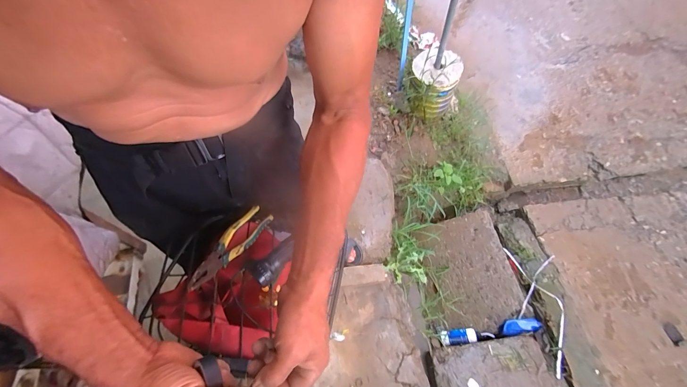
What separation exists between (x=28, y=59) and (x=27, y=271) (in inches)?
7.51

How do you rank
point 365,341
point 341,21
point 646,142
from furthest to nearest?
point 646,142, point 365,341, point 341,21

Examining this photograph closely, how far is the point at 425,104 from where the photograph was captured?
1719 millimetres

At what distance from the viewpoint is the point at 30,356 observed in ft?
1.491

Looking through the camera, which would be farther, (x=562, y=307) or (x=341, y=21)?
(x=562, y=307)

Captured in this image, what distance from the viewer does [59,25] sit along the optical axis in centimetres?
19.0

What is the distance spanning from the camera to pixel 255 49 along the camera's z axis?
263 mm

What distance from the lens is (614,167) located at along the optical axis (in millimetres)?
1910

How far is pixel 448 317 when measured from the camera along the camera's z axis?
4.952 feet

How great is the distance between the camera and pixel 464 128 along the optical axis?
1.900 metres

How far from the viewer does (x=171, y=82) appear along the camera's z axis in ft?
0.885

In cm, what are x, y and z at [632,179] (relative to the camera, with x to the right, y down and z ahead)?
(181.4, -8.7, 186.3)

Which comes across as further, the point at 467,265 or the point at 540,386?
the point at 467,265

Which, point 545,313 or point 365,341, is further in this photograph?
point 545,313

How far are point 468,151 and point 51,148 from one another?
1.859 m

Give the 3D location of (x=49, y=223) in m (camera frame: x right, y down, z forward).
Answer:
(-0.295, 0.031, 0.298)

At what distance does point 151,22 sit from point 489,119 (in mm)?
2105

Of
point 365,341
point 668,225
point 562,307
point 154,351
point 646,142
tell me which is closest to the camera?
point 154,351

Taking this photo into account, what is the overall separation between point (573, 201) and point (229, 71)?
215.5 cm

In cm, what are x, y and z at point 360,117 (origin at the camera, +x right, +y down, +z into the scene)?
(2.2, -10.0, 38.9)

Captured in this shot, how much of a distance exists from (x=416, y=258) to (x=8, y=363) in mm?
1323

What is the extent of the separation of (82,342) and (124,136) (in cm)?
21.5

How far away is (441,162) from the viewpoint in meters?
1.791
